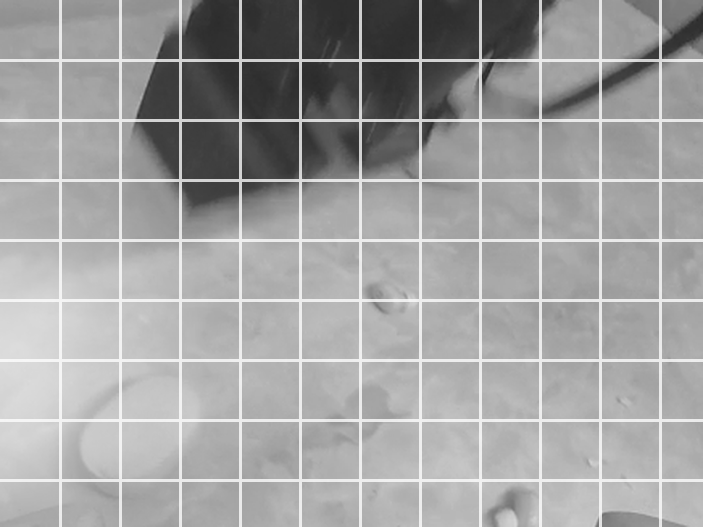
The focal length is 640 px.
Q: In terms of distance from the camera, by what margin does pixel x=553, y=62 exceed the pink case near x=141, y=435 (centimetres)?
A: Around 36.7 centimetres.
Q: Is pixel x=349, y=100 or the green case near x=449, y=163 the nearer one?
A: Pixel x=349, y=100.
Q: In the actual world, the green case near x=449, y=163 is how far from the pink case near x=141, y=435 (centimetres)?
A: Around 29.0 centimetres.
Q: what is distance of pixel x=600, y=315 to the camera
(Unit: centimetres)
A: Around 41.7 centimetres.
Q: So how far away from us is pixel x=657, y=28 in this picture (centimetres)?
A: Around 74.8 centimetres.
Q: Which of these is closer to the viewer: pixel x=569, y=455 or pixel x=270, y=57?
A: Pixel x=270, y=57.
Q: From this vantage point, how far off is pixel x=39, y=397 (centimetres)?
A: Around 30.9 centimetres.
